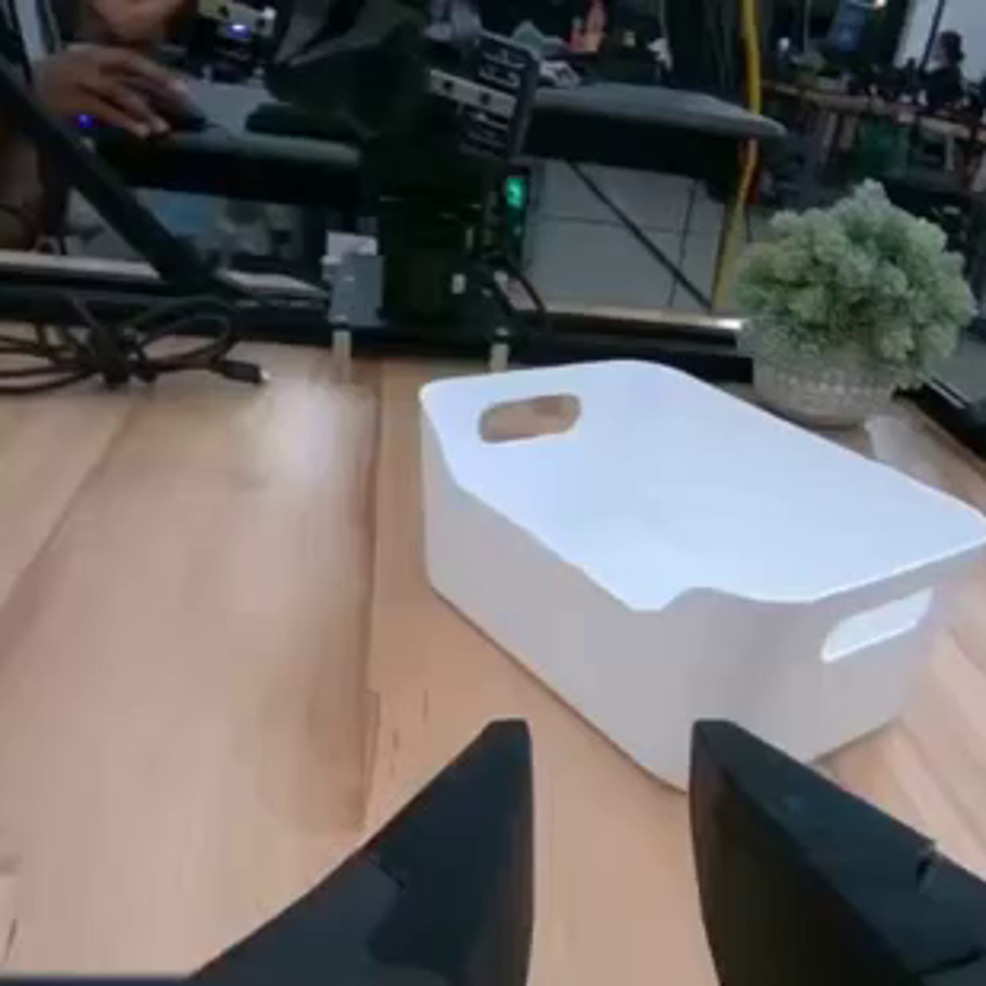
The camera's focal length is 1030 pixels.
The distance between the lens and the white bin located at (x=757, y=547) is 45 centimeters.
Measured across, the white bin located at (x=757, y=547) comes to 20 centimeters.
